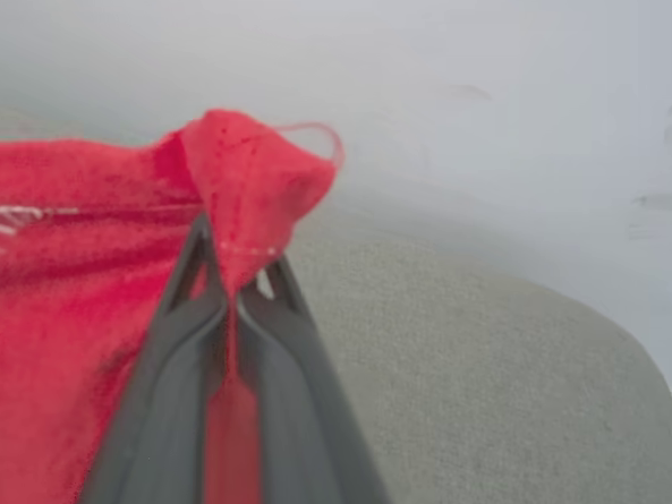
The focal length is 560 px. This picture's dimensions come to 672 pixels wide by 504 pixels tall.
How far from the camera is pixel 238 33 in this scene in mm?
476

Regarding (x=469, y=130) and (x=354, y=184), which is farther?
(x=354, y=184)

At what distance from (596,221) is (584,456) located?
10.58 inches

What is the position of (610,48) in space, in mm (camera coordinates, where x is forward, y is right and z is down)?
(458, 210, -159)

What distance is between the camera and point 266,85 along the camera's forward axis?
0.516 metres

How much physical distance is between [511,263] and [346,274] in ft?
0.946

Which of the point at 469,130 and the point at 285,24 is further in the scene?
the point at 469,130

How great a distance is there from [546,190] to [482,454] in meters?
0.292

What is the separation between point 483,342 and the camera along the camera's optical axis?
431 millimetres

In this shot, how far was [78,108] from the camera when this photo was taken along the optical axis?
562 mm

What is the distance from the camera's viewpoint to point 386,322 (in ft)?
1.346

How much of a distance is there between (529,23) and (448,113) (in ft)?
0.333

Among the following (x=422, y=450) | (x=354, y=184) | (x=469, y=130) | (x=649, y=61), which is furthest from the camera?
(x=354, y=184)

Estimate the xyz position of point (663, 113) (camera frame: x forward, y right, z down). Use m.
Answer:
(0.495, 0.265, -0.115)

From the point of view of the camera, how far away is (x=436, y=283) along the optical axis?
454 mm

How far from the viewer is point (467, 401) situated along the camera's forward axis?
39.2 cm

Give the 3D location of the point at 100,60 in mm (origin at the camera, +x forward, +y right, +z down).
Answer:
(513, -236, -193)

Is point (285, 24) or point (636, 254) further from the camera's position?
point (636, 254)

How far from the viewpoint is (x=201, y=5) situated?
18.04 inches

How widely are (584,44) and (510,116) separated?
3.18 inches

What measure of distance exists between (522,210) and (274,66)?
0.942ft

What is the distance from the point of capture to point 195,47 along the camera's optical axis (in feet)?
1.608

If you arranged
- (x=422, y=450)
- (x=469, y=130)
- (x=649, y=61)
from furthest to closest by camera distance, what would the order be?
(x=469, y=130)
(x=649, y=61)
(x=422, y=450)
